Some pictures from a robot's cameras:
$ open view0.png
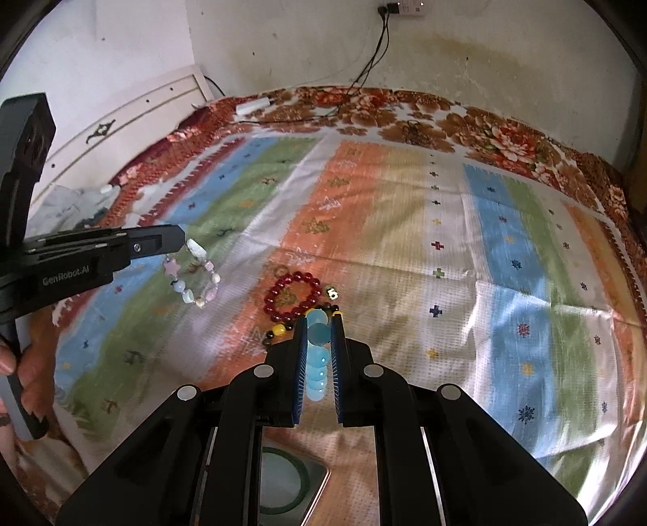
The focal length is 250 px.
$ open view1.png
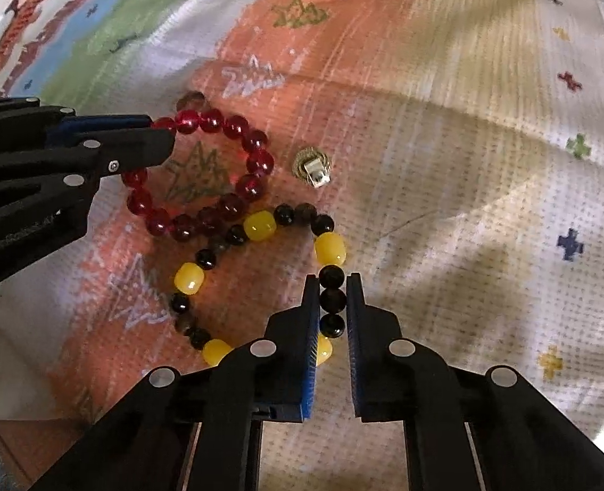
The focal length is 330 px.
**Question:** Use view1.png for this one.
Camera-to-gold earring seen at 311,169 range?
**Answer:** 0.149m

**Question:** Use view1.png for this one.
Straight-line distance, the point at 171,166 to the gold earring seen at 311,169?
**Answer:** 0.077m

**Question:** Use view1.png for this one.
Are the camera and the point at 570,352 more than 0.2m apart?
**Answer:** no

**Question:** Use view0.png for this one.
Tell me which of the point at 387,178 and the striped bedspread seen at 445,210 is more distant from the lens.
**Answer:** the point at 387,178

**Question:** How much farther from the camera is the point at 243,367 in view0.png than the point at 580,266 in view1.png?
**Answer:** 0.131m

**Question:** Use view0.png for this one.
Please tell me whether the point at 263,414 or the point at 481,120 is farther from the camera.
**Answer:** the point at 481,120

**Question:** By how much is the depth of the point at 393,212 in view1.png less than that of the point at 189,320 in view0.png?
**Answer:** 0.141m

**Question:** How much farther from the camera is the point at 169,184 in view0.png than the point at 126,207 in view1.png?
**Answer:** 0.369m

